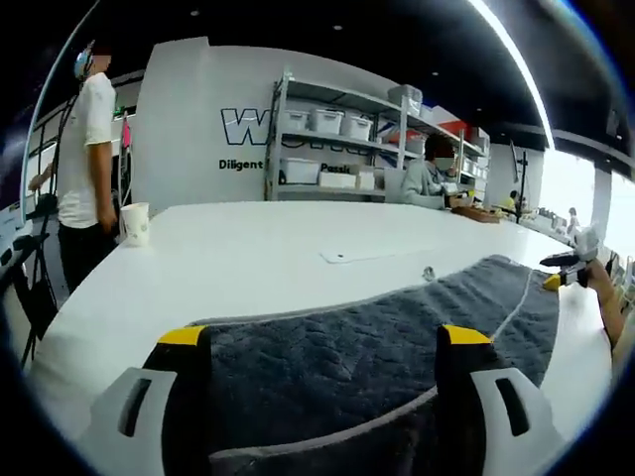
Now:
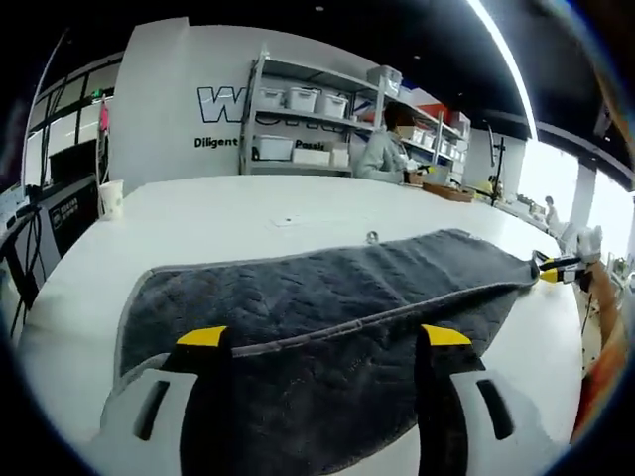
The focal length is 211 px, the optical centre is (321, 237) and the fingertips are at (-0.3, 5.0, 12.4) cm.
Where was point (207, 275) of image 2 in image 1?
[267, 330]
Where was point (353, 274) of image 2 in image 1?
[425, 319]
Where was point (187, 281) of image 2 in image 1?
[242, 339]
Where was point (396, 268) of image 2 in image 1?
[460, 307]
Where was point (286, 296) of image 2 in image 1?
[365, 353]
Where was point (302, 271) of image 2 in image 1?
[373, 320]
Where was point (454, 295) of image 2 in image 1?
[509, 326]
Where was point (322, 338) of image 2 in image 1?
[415, 398]
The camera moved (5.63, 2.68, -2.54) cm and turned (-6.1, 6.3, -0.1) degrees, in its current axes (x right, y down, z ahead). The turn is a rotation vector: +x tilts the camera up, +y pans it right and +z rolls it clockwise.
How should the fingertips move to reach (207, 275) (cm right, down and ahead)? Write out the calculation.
Match in image 1: (267, 330)
Lens distortion: too large to triangulate
Depth: about 21.2 cm
Right of the camera: about -12.9 cm
Down from the camera: about 4.3 cm
Offset = (right, down, depth) - fingertips = (-12.9, 4.3, 21.2) - (-0.3, 5.0, 12.4) = (-12.6, -0.7, 8.8) cm
Between the fingers? no
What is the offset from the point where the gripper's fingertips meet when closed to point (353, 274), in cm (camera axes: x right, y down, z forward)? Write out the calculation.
Match in image 1: (425, 319)
Lens distortion: too large to triangulate
Depth: about 25.5 cm
Right of the camera = (x - centre x) * depth / focal length = (353 - 321) * 25.5 / 211 = 3.9 cm
Down from the camera = (y - centre y) * depth / focal length = (274 - 237) * 25.5 / 211 = 4.5 cm
Offset = (right, down, depth) - fingertips = (3.9, 4.5, 25.5) - (-0.3, 5.0, 12.4) = (4.2, -0.5, 13.1) cm
Between the fingers? no
